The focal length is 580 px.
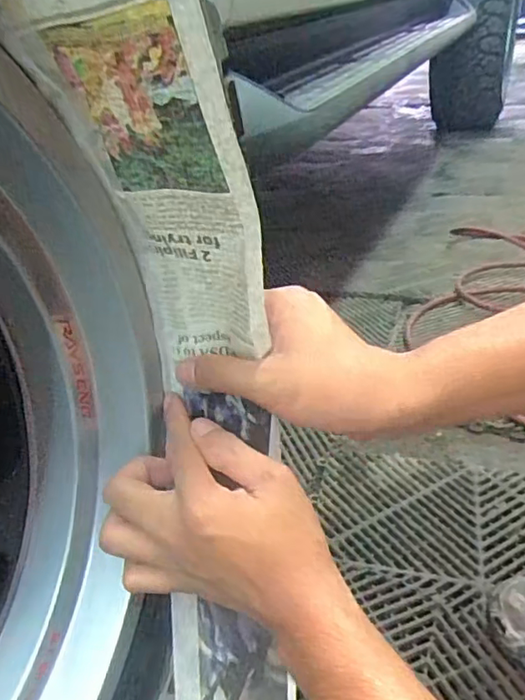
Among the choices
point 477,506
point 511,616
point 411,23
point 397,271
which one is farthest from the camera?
point 411,23

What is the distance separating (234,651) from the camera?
15.93 inches

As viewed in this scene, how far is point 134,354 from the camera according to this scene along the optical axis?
1.187 feet

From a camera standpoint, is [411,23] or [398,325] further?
[411,23]

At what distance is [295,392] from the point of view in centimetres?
31.5

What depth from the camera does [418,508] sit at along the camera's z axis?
742 millimetres

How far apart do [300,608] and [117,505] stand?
0.395 feet

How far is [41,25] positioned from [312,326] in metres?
0.18

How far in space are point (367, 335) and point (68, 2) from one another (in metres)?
1.00

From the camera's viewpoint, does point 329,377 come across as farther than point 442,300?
No

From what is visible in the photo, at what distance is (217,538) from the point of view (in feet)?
0.99

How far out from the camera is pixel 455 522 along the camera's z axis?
0.72 metres

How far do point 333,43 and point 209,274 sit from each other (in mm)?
922

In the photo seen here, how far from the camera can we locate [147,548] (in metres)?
0.33

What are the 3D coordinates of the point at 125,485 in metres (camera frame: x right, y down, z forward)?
(-0.081, 0.080, 0.334)

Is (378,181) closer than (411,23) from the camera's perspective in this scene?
No

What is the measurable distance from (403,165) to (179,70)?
214.9cm

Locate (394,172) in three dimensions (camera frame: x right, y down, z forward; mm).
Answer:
(468, -628, 2177)

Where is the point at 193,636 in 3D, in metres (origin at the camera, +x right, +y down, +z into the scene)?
(-0.050, 0.209, 0.403)

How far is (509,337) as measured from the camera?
0.999 feet

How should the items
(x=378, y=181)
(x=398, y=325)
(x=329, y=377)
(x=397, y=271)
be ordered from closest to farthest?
(x=329, y=377) → (x=398, y=325) → (x=397, y=271) → (x=378, y=181)

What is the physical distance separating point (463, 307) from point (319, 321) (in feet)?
3.19

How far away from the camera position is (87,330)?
1.132 ft
